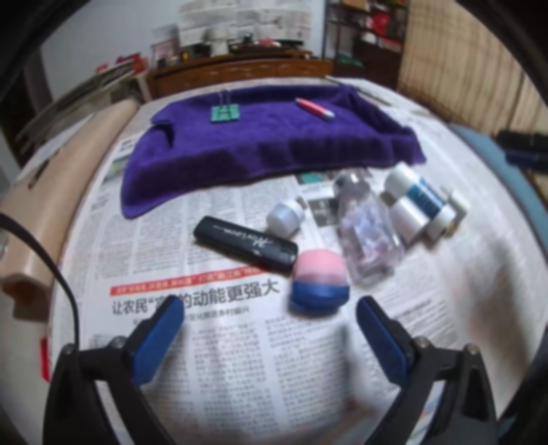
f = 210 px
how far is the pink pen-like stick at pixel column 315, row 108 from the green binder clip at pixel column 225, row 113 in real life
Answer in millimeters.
139 mm
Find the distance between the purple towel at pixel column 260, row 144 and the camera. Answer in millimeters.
176 mm
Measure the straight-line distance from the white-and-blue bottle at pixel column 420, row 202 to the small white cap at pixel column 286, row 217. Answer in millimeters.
121 mm
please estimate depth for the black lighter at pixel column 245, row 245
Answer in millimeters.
145 mm
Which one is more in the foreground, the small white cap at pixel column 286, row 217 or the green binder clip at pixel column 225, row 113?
the small white cap
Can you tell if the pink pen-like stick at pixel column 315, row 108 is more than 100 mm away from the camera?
yes
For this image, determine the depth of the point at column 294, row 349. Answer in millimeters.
115 mm
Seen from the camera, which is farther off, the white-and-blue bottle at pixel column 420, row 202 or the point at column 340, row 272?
the white-and-blue bottle at pixel column 420, row 202
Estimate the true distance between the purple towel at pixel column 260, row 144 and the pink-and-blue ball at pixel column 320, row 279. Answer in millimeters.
128 mm
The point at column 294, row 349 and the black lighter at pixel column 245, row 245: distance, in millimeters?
76 mm
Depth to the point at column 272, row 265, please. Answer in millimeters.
147 mm
